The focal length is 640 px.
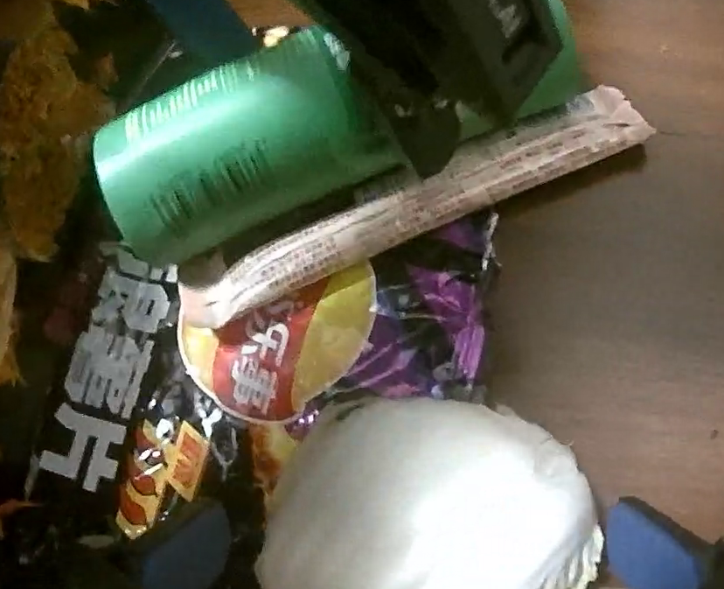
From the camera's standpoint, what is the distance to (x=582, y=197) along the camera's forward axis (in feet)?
0.620

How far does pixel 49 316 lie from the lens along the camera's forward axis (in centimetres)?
19.1

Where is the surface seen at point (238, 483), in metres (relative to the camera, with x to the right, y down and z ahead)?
(-0.035, 0.051, 0.169)

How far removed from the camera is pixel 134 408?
0.182 meters

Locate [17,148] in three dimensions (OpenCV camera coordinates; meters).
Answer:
(-0.108, -0.048, 0.178)

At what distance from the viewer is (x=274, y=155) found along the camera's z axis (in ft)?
0.555

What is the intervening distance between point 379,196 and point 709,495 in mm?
126

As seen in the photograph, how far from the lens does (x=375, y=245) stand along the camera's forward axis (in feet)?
0.603

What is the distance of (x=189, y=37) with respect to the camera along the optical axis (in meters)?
0.171

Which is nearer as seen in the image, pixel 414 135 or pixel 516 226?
pixel 414 135

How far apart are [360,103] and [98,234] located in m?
0.100

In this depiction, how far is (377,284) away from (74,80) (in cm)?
12.7

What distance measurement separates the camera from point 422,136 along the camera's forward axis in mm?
147

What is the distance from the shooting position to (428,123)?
14.6cm

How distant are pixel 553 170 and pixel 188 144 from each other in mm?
106

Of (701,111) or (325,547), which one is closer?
(325,547)

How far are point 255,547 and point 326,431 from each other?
0.130ft

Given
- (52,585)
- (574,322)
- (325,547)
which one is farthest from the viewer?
(574,322)

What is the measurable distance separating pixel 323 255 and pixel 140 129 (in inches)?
2.53

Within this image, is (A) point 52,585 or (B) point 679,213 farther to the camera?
(B) point 679,213

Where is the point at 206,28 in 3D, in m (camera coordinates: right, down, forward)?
(-0.046, -0.077, 0.172)

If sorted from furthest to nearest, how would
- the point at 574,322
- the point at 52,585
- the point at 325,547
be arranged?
the point at 574,322, the point at 325,547, the point at 52,585

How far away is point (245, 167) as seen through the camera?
169 millimetres
